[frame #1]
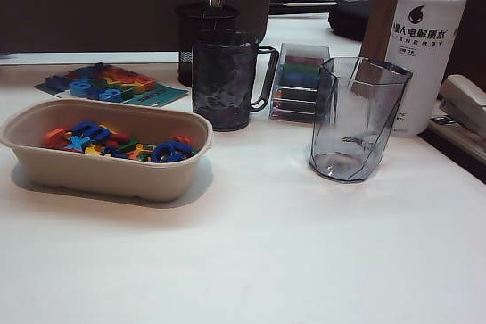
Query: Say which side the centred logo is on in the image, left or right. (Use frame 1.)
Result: right
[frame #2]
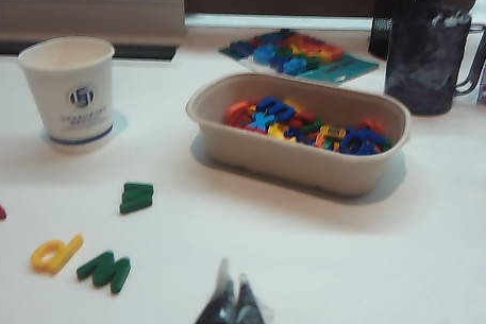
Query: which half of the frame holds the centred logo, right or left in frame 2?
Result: left
